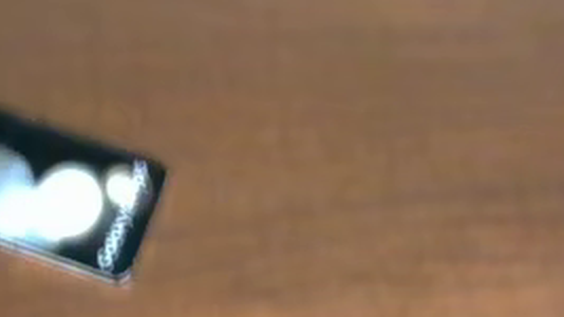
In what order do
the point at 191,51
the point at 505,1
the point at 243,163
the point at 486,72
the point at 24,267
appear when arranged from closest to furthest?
the point at 24,267 → the point at 243,163 → the point at 191,51 → the point at 486,72 → the point at 505,1

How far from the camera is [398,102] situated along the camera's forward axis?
0.427 meters

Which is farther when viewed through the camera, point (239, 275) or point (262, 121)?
point (262, 121)

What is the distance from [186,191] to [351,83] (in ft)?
0.413

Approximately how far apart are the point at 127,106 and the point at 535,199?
24.3cm

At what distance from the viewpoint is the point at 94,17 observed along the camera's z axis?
40.9 cm

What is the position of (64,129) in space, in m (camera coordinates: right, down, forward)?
(-0.117, -0.015, 0.363)

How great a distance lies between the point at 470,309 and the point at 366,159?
10.1 cm

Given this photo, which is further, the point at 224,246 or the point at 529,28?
the point at 529,28

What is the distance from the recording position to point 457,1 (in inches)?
18.73

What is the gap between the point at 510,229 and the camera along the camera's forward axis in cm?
40.1

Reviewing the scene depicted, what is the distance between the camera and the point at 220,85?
40.5cm

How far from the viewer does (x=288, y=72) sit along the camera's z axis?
42.0 cm

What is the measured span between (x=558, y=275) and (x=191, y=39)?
9.94 inches

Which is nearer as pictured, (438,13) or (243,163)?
(243,163)

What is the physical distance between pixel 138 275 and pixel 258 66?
149mm

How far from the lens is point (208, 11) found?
429 millimetres

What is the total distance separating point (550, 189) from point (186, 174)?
0.216m

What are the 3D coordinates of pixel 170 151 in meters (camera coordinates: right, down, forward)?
(-0.063, -0.004, 0.378)

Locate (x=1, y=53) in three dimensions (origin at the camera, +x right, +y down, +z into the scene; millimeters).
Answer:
(-161, -60, 385)

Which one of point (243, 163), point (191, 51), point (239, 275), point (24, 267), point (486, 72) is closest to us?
point (24, 267)

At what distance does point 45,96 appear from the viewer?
378 millimetres

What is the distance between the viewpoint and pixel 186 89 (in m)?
0.400
